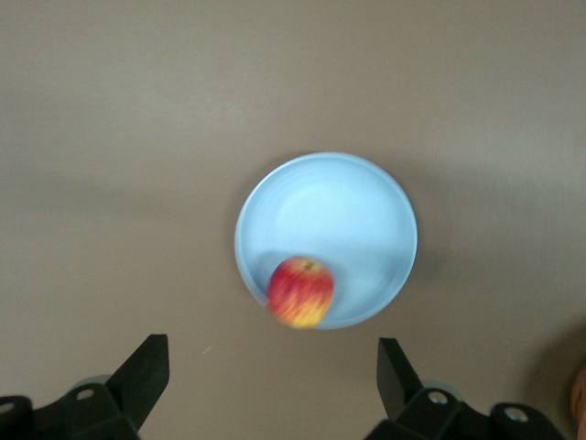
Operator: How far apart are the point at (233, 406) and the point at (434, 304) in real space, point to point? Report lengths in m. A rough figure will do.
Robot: About 0.30 m.
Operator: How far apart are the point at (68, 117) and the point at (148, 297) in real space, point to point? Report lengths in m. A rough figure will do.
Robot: About 0.23 m.
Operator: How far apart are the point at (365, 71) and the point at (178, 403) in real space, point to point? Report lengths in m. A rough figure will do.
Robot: About 0.48 m.
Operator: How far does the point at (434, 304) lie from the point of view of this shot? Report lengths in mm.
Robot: About 434 mm.
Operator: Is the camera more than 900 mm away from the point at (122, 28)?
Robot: No.
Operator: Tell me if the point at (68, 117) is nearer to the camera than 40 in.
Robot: Yes.
